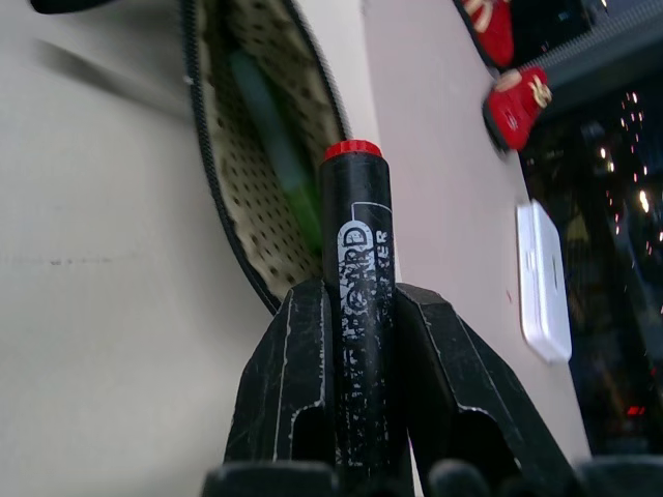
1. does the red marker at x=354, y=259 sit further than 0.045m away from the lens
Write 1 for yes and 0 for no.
1
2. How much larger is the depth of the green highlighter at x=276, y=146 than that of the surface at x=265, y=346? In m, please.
~0.104m.
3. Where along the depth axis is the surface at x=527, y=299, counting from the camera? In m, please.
~0.491m.
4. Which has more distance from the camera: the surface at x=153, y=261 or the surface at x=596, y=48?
The surface at x=596, y=48.
